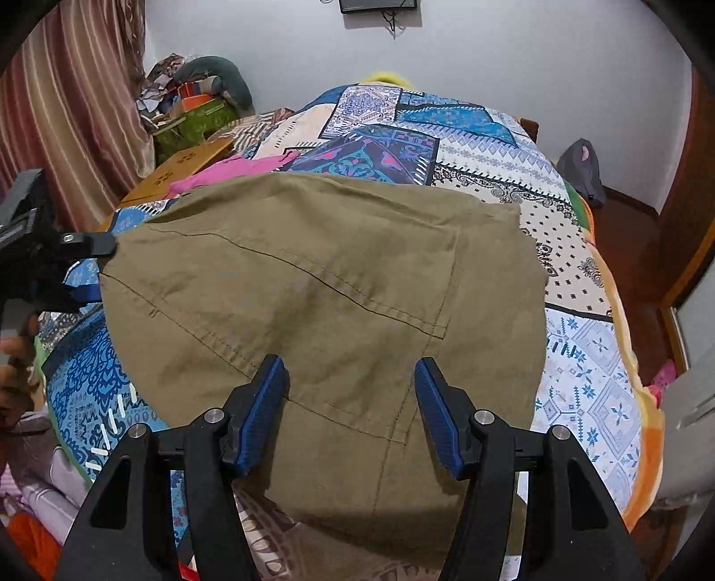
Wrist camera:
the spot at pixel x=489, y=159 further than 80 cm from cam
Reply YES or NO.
NO
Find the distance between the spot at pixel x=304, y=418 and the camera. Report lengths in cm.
10.5
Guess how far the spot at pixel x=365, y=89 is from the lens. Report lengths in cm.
64.7
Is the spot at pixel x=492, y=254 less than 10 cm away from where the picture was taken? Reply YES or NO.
NO
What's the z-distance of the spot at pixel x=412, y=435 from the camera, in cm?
10.3
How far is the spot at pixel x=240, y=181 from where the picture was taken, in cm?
19.3
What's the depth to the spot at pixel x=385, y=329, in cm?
13.8
